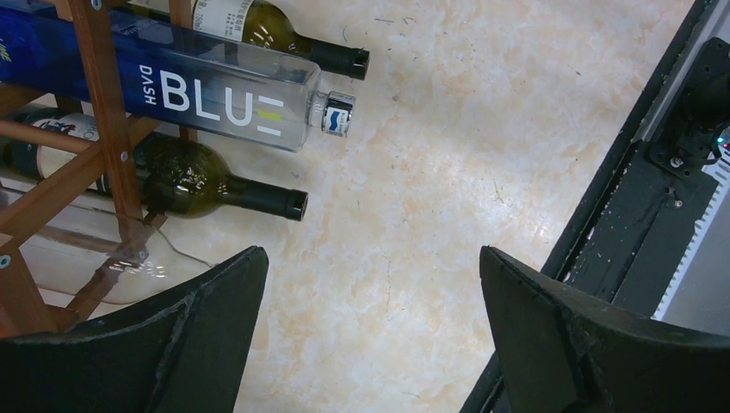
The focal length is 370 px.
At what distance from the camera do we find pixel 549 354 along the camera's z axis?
9.1 centimetres

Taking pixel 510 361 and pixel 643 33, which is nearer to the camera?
pixel 510 361

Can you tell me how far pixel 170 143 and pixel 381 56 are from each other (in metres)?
0.268

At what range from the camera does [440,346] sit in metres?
0.433

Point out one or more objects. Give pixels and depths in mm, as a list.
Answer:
- counter (430,172): 454 mm
- dark green bottle (207,185): 337 mm
- blue bottle (215,90): 273 mm

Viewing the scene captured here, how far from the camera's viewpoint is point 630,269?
0.454m

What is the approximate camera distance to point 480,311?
441mm

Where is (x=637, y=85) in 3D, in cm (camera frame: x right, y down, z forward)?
(35.4, -16.1, 48.8)

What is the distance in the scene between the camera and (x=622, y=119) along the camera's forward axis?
1.580ft

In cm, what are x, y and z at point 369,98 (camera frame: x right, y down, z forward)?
(-0.2, -13.3, 45.8)

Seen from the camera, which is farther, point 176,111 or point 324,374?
point 324,374

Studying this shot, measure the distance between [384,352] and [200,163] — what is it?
283mm

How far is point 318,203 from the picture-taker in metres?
0.439

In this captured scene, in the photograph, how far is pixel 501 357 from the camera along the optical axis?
12.5cm

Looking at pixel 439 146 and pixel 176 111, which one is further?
pixel 439 146

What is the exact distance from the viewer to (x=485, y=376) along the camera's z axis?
1.428 ft

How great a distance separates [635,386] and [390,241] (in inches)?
14.95

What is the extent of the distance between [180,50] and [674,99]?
1.893ft
